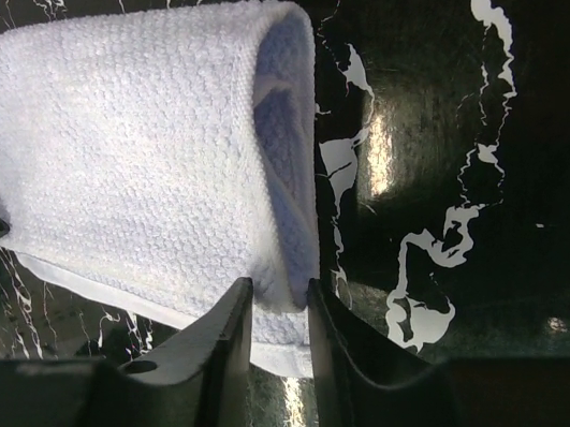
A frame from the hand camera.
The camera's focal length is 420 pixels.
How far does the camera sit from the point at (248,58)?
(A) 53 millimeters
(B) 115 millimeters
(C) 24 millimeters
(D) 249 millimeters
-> B
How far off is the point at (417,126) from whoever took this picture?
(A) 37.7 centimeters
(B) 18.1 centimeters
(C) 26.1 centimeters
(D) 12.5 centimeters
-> D
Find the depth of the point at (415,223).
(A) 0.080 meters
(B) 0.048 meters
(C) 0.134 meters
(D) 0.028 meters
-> C
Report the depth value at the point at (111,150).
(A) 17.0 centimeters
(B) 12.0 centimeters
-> A
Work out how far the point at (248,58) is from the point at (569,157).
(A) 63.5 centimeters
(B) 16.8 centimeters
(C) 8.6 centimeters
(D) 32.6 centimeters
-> C
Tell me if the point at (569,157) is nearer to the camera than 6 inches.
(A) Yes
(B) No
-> A
